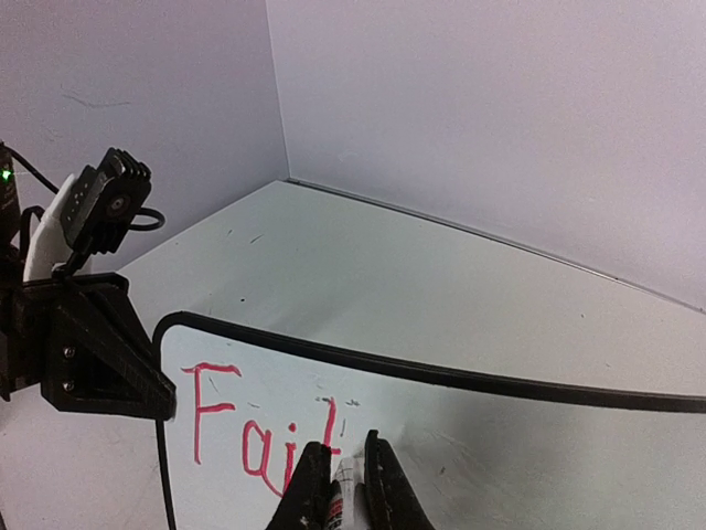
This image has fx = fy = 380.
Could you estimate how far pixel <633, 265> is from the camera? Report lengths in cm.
44.2 centimeters

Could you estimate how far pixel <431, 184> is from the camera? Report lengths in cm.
60.9 centimeters

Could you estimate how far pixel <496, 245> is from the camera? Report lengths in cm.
53.4 centimeters

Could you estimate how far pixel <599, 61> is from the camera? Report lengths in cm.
34.6 centimeters

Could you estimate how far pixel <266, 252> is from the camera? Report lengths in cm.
57.1 centimeters

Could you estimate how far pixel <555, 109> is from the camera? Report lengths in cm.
42.1 centimeters

